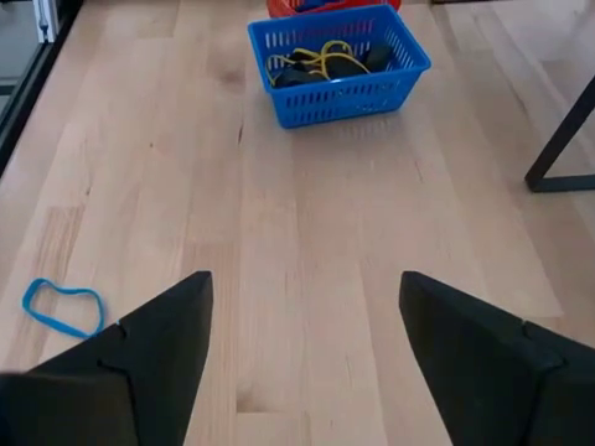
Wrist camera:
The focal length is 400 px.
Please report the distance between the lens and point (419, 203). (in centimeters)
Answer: 35
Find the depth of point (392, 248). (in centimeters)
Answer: 33
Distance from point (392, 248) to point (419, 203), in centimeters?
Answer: 5
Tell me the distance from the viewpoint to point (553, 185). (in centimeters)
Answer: 36
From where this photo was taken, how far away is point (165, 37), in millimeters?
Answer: 493
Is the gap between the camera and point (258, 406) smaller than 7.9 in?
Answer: No
